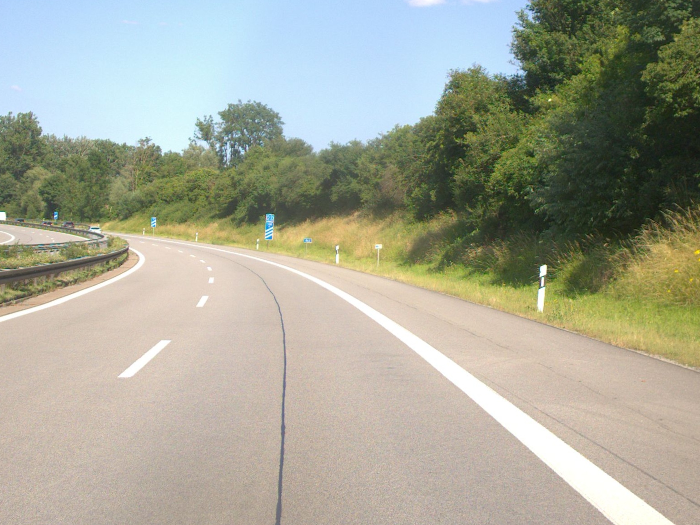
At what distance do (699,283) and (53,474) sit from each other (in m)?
25.0

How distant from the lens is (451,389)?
15624 millimetres

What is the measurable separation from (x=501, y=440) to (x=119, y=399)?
14.6ft

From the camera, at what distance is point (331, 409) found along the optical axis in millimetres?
13723

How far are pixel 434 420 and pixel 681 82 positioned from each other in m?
24.2

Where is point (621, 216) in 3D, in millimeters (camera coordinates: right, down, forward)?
(7950, -1332, 45711)

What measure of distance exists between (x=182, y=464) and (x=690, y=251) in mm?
28283

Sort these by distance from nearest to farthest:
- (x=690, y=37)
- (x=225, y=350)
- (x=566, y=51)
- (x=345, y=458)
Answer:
(x=345, y=458), (x=225, y=350), (x=690, y=37), (x=566, y=51)

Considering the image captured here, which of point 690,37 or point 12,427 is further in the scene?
point 690,37

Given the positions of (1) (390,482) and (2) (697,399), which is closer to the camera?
(1) (390,482)

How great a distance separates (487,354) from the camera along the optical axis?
64.9 feet

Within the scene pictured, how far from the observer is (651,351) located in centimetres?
2087

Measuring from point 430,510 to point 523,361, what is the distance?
10325 mm

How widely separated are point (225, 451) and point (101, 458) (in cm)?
90

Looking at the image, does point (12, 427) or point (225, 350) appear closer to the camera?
point (12, 427)

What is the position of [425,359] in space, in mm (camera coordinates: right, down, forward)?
(935, 1195, 19242)

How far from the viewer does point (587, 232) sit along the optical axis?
50.4m

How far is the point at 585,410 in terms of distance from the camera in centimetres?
1375

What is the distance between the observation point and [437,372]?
56.9 feet

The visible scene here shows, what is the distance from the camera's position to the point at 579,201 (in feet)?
151

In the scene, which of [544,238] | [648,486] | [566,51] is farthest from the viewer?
[566,51]

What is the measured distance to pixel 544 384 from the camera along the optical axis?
1604 cm

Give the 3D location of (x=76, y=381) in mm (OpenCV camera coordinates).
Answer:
(-2896, 1259, 16475)
